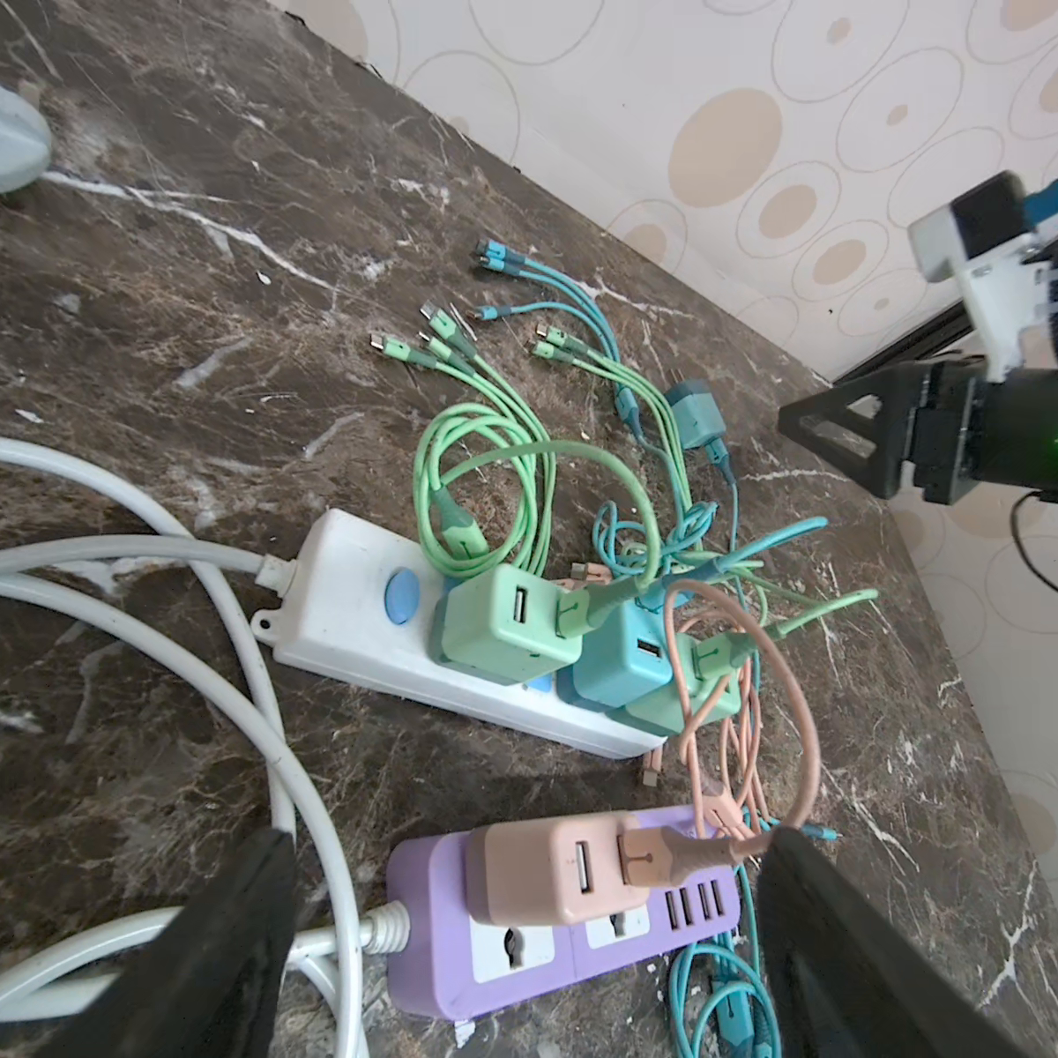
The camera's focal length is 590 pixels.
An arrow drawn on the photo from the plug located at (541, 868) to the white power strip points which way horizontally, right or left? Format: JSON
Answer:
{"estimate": "left"}
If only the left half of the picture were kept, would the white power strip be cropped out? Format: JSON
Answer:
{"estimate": "no"}
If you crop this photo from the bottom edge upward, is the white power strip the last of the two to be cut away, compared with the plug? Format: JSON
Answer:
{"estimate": "yes"}
